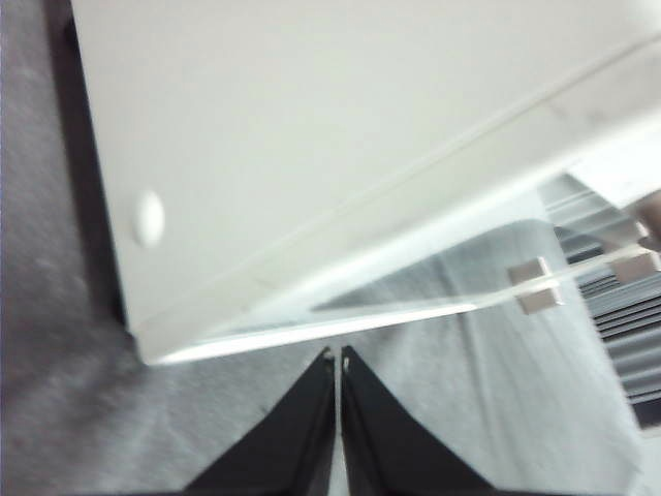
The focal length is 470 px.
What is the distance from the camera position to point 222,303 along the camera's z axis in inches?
5.49

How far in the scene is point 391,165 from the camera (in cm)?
10.3

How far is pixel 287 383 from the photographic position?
256mm

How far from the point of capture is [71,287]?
19.1 centimetres

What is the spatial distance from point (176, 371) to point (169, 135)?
10.7 centimetres

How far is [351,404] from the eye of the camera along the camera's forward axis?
90 millimetres

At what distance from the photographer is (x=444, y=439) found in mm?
348

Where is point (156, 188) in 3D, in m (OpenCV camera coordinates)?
(-0.062, -0.021, 0.161)

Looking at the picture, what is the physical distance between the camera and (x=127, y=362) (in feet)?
0.64

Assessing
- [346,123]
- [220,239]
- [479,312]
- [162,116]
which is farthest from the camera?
[479,312]

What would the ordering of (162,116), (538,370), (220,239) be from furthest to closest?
(538,370) → (162,116) → (220,239)

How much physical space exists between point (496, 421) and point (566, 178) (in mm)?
378

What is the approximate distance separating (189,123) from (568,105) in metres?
0.11

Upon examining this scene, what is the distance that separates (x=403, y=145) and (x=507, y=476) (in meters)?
0.39

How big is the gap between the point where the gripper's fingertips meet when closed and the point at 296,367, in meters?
0.15

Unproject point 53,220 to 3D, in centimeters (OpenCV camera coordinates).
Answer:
(-11.9, -1.2, 19.8)

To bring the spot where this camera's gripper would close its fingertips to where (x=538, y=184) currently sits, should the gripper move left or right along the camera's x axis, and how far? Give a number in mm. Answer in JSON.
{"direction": "right", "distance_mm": 39}

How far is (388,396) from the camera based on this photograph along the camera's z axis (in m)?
0.09

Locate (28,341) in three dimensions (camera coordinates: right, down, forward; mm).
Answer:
(-113, 34, 172)

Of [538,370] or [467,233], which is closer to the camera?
[467,233]

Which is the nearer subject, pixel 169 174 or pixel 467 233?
pixel 467 233

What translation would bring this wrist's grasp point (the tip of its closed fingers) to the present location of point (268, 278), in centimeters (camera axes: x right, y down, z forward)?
(-2.0, -2.2, 0.4)

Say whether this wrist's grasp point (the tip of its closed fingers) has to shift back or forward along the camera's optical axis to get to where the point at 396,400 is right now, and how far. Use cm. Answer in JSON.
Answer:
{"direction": "back", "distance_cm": 3.4}

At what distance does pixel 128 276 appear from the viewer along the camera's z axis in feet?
0.56

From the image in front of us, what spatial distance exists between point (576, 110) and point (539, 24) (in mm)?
18

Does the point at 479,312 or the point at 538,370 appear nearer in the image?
the point at 479,312
